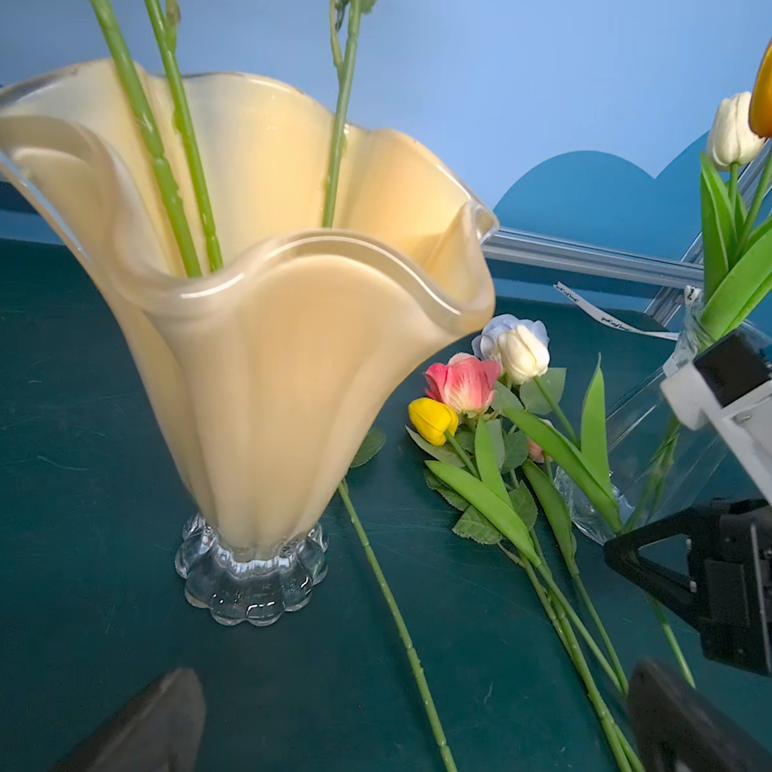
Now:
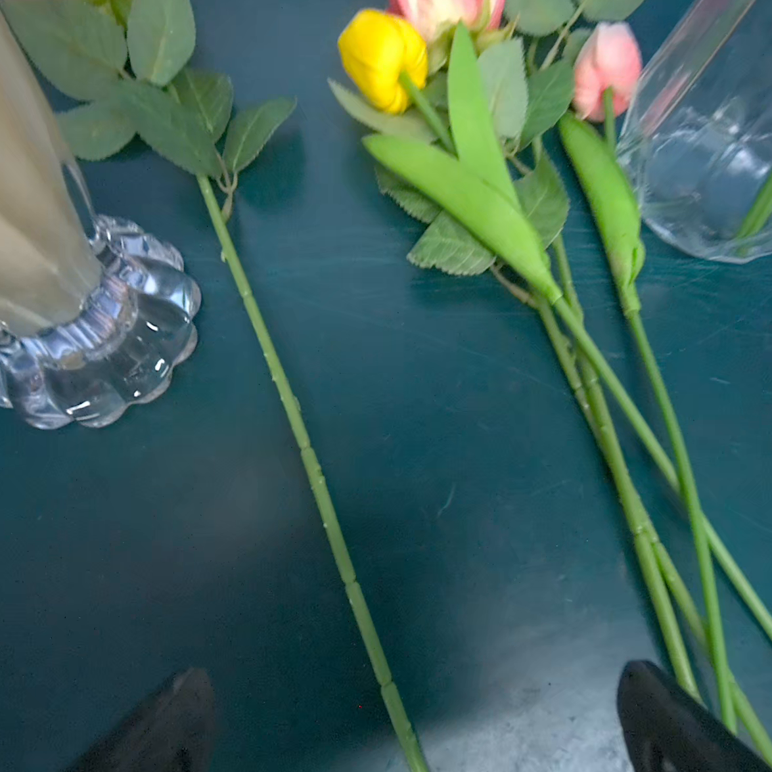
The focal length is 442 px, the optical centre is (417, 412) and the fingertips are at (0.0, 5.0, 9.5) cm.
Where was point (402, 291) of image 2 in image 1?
[445, 549]
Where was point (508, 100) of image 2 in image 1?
[497, 449]
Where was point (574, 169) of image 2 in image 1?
[533, 489]
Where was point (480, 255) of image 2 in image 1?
[494, 533]
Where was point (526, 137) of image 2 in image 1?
[505, 468]
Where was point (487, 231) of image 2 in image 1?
[499, 521]
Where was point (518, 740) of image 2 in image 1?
out of view
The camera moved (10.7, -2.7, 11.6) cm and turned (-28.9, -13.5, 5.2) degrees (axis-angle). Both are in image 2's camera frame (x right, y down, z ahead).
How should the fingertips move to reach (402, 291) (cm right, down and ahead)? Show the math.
Match in image 1: (445, 549)
Lens distortion: small
Corrected for the turn = (445, 549) rotated by (28.9, 13.5, -5.2) degrees = (556, 313)
Shift in x = 556 - 402 = 154 px
Pixels from centre = 556 - 417 = 139 px
Depth = (focal length * move right - pixels from centre * move ahead) / shift = (442 * 10.7 - 139 * 11.6) / 154 = (4729.4 - 1612.4) / 154 = 3117 / 154 = 20.2 cm
Right of the camera ~ -0.7 cm
Down from the camera ~ -5.2 cm
Offset = (right, down, depth) - fingertips = (-0.7, -5.2, 20.2) - (0.0, 5.0, 9.5) = (-0.7, -10.2, 10.7) cm
Between the fingers? no
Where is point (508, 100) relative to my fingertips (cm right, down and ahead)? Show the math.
Match in image 1: (497, 449)
Lens distortion: small
Corrected for the turn = (497, 449) rotated by (28.9, 13.5, -5.2) degrees = (620, 192)
Shift in x = 620 - 508 = 112 px
Pixels from centre = 620 - 417 = 203 px
Depth = (focal length * move right - pixels from centre * move ahead) / shift = (442 * 10.7 - 203 * 11.6) / 112 = (4729.4 - 2354.8) / 112 = 2374.6 / 112 = 21.2 cm
Right of the camera ~ 4.4 cm
Down from the camera ~ -14.1 cm
Offset = (right, down, depth) - fingertips = (4.4, -14.1, 21.2) - (0.0, 5.0, 9.5) = (4.4, -19.1, 11.7) cm
Between the fingers? no
